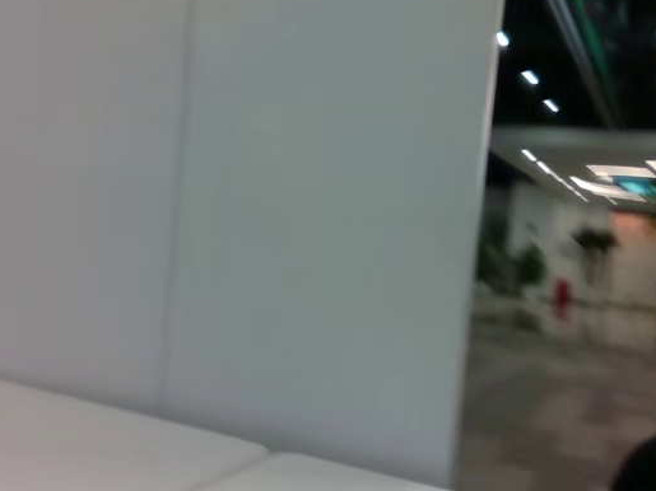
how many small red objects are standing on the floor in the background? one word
One
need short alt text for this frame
Pale partition beside a blurry indoor hall
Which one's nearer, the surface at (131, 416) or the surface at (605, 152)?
The nearer one is the surface at (131, 416).
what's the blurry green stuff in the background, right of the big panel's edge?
It looks like some leafy plants, out of focus.
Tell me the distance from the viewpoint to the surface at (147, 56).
That's 103.4 cm.
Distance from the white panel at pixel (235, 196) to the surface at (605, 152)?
About 582.0 cm, straight-line.
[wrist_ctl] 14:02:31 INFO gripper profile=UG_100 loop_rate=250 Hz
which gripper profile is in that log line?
UG_100
